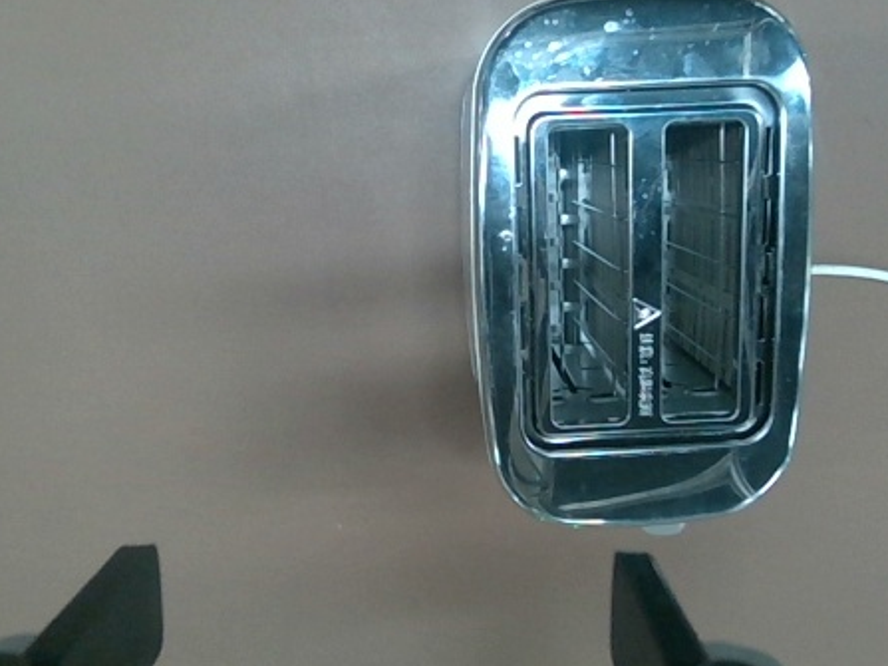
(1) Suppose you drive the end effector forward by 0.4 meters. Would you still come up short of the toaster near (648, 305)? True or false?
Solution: False.
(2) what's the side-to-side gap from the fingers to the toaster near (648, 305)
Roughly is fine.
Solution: Right: 11 centimeters.
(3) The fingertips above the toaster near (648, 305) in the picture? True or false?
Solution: False.
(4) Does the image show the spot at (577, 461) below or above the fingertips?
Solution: Above.
